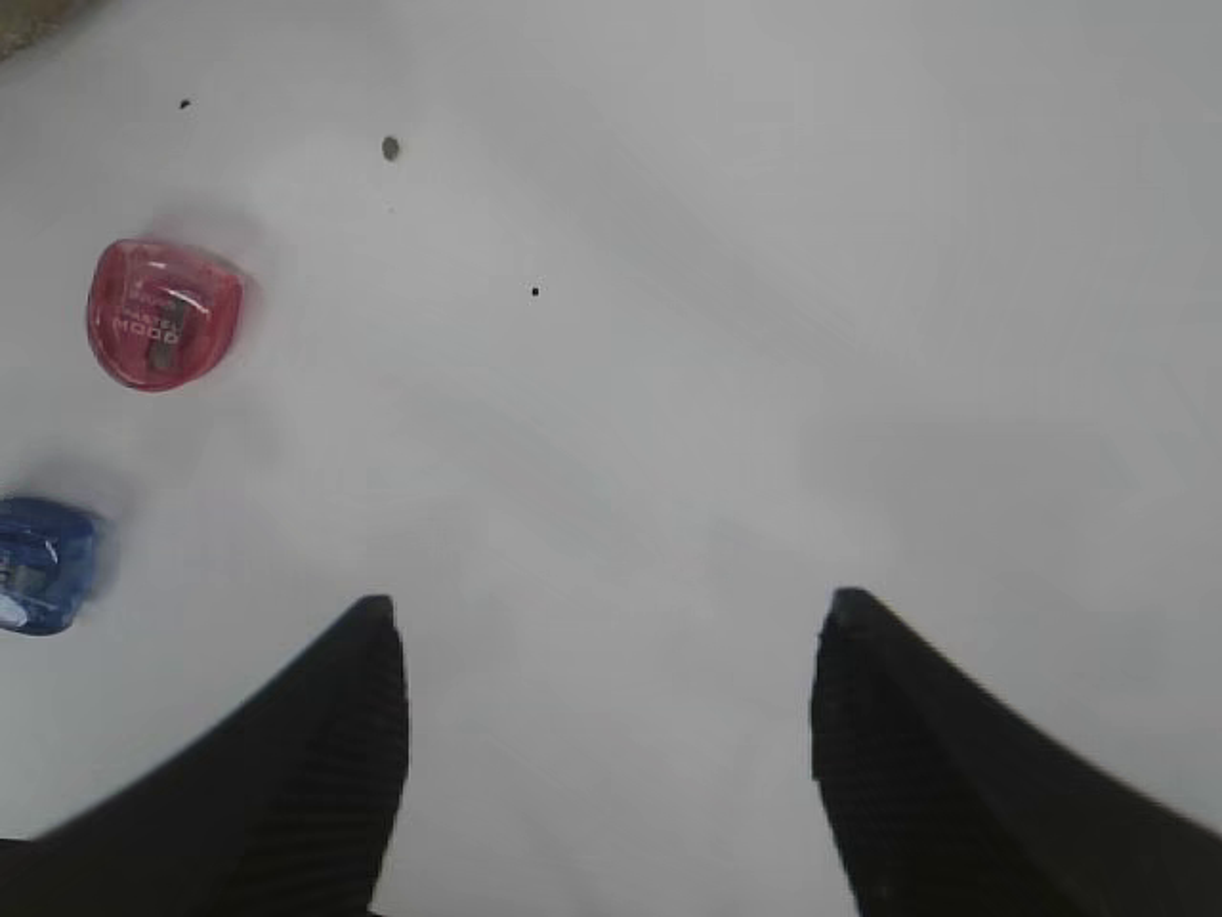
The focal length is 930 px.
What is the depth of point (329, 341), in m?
0.286
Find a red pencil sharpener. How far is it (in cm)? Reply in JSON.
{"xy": [163, 300], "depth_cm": 26.3}
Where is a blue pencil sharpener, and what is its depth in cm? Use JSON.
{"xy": [48, 539], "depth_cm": 27.7}
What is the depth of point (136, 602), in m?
0.300
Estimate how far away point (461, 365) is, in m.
0.290
